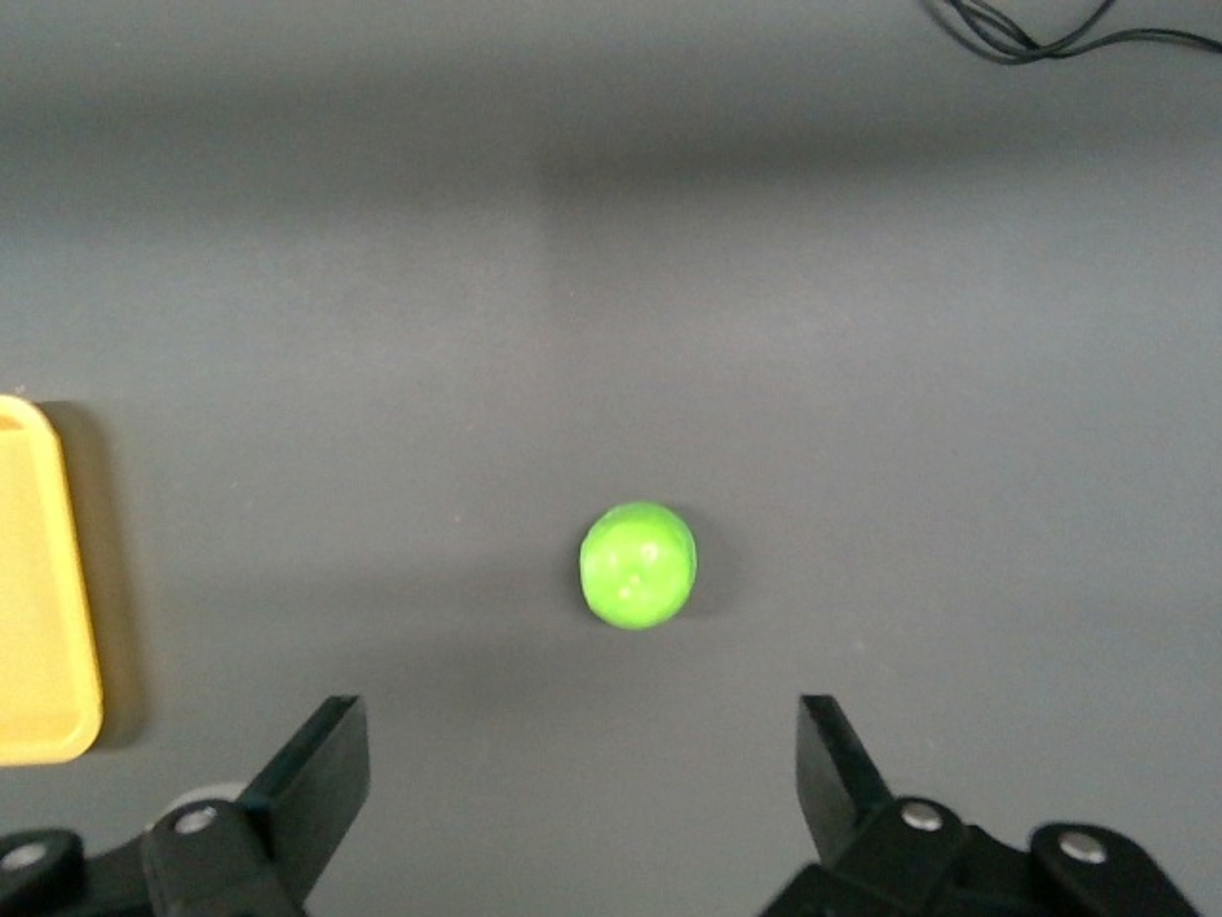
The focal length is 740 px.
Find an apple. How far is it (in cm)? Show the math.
Location: (638, 564)
Edge pixels: (638, 503), (638, 629)
Apparent size = 629 − 503 = 126 px
Real size ≈ 7.8 cm
Distance = focal length × real size / apparent size = 740 × 7.8 / 126 = 45.8 cm
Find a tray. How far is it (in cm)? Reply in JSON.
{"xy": [44, 593], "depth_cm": 54.2}
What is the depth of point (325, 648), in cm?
53.7
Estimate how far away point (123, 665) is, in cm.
54.9
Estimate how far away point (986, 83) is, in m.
0.463
